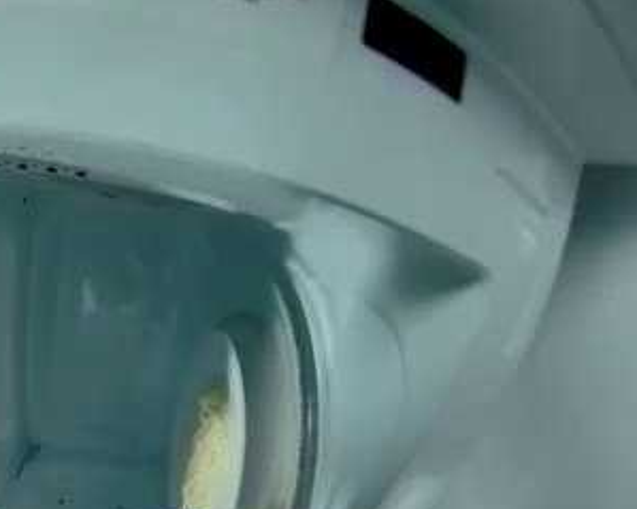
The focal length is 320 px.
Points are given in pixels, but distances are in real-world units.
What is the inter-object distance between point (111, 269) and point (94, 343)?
0.073 m

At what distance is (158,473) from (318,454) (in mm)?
276

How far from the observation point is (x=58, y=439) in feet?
0.681

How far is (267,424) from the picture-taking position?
113 mm

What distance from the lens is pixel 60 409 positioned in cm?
21.3

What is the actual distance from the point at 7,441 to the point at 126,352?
0.496ft

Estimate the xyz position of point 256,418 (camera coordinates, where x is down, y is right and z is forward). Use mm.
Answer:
(64, -21, 117)

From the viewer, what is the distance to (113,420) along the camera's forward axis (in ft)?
0.793

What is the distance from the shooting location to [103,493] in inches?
7.81

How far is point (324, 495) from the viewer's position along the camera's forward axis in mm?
91

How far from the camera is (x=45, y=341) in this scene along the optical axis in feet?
0.693

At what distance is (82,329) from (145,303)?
6.6cm

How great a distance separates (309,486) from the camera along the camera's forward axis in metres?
0.089

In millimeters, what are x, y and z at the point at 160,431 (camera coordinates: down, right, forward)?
(177, -152, 267)
